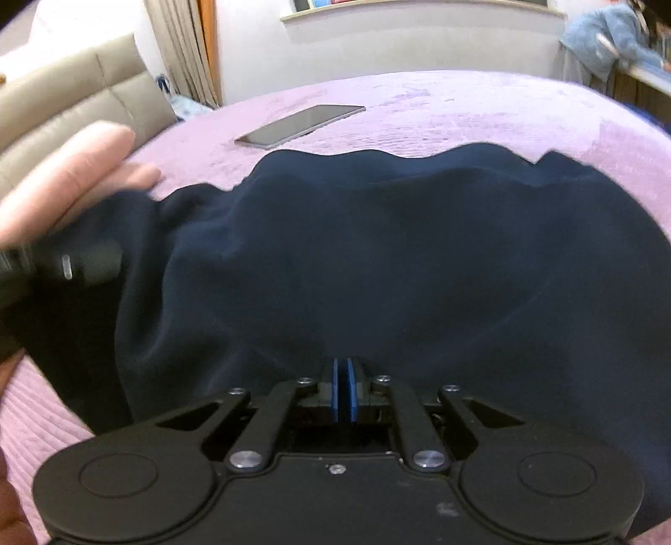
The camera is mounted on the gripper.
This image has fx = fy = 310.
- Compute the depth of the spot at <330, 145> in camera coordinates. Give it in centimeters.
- 44.6 centimeters
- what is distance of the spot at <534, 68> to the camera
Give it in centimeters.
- 117.0 centimeters
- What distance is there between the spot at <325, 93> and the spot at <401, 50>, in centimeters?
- 96.3 centimeters
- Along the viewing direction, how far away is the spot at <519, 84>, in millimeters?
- 667 millimeters
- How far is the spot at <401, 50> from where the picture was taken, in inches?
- 51.3 inches
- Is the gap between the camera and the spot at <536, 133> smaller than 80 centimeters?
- yes
